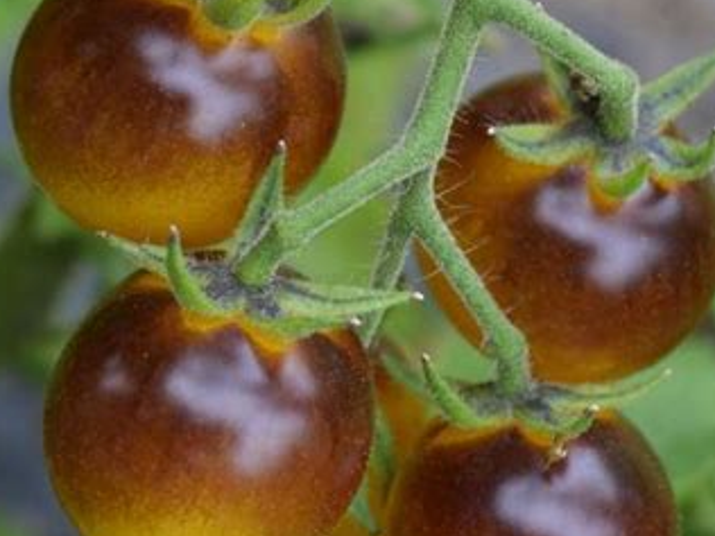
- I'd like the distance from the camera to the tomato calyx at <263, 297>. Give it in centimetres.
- 27.4 centimetres
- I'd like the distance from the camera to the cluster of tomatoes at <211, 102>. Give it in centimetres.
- 27.5 centimetres
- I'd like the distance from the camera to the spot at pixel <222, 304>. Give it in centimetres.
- 27.3 centimetres
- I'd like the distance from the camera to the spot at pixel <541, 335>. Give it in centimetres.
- 29.0 centimetres
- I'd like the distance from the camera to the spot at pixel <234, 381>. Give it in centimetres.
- 27.1 centimetres
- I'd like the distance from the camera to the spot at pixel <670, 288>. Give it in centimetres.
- 28.9 centimetres
